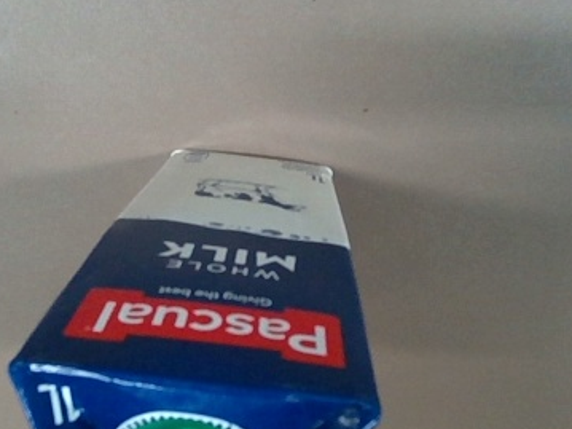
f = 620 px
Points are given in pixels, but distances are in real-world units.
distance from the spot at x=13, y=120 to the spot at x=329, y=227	6.5in
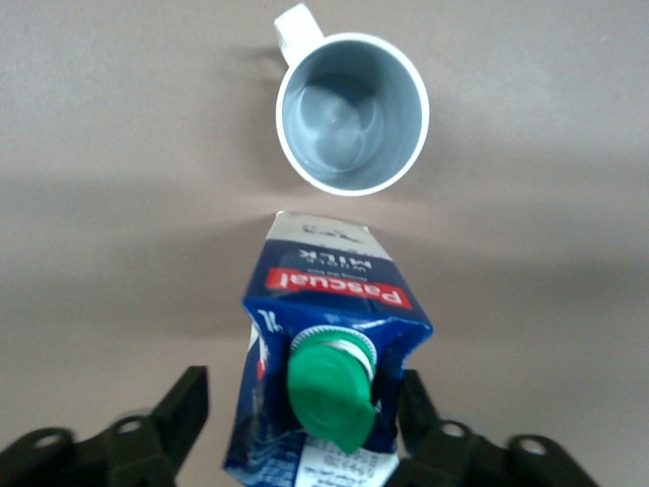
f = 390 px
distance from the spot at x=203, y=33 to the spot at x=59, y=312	9.9in
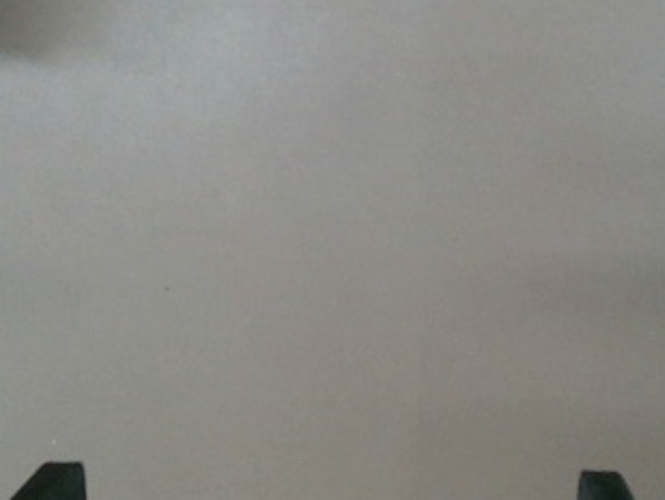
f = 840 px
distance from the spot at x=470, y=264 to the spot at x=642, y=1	8.5in
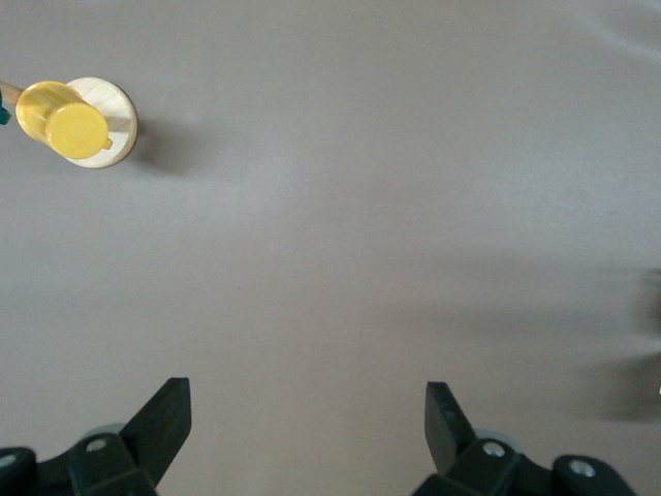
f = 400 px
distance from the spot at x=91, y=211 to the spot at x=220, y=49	12.4in
